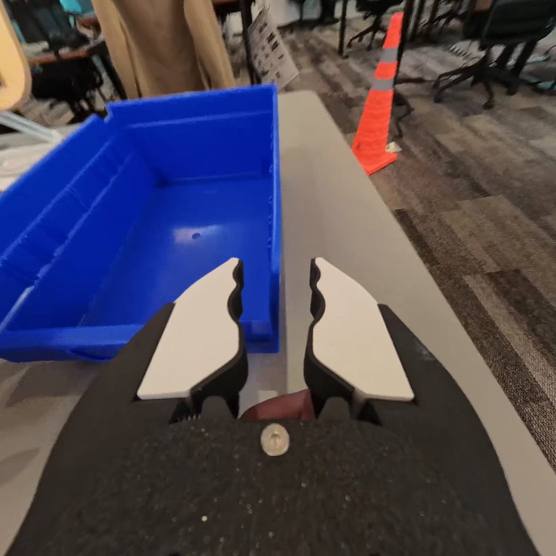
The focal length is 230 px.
What's nearer the camera in this picture, the point at (543, 27) or the orange cone located at (379, 99)? Tell me briefly.
It looks like the orange cone located at (379, 99) is nearer.
What's nearer the camera in this picture, the point at (171, 316) or the point at (417, 232)? Tell me briefly.
It looks like the point at (171, 316) is nearer.
What's nearer the camera in this picture, the point at (254, 29) or the point at (233, 391)? Tell me briefly.
It looks like the point at (233, 391) is nearer.
What's nearer the camera in this picture, the point at (93, 193) or the point at (413, 307)? Tell me briefly.
It looks like the point at (413, 307) is nearer.
How far does the orange cone located at (379, 99) sit from the point at (93, 193) (inches)? Tell me briefly.
My estimate is 64.5 inches.
How far is the point at (233, 391) away from the point at (254, 29) (inches)? Tell me briefly.
Around 98.1 inches.
Using depth, how far is the point at (543, 27) from the point at (417, 232) (inches)? Tell me briefly.
Estimated: 77.9 inches.
